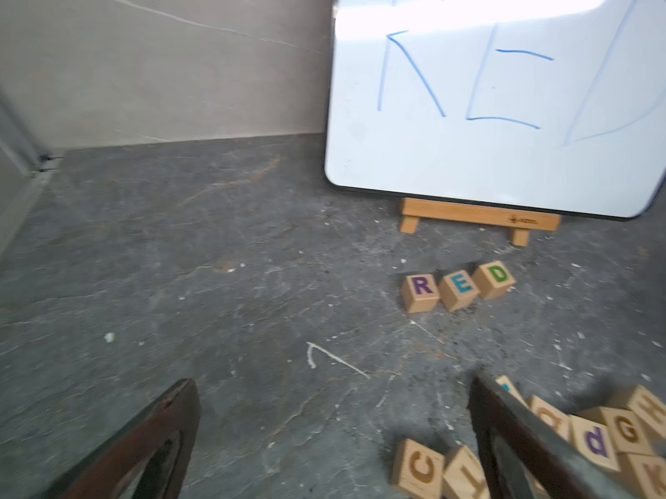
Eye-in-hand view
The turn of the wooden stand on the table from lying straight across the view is 2°.
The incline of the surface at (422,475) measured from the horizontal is 2°.
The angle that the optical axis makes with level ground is 53°.
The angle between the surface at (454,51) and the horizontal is 62°.
